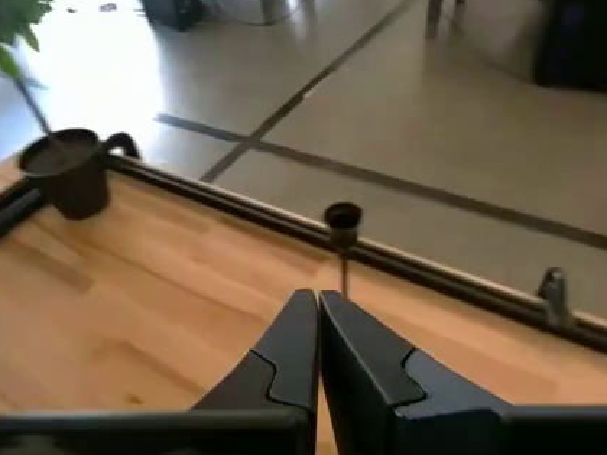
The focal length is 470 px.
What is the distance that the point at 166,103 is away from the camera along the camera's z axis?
270.3 centimetres

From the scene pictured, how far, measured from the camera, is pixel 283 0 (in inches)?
139.33

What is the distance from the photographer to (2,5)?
1.439ft

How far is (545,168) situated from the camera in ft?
6.589

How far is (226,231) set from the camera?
652 millimetres

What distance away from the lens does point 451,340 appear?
0.504m

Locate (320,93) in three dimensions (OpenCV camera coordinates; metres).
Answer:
(0.088, -0.743, 2.632)

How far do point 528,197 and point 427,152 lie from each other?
1.550 feet

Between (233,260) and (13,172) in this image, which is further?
(13,172)

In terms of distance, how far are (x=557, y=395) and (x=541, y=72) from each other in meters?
2.345

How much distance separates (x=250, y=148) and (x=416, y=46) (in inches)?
52.54

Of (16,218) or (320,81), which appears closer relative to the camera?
(16,218)

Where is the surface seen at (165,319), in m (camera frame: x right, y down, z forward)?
(-0.165, 0.110, 0.552)

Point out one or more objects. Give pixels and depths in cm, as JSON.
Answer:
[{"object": "stemmed holder", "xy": [341, 223], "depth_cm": 35.8}]

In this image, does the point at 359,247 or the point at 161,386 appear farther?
the point at 359,247

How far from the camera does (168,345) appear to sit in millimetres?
525

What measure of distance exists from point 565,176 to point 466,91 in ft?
2.504

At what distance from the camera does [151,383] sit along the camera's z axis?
491 millimetres
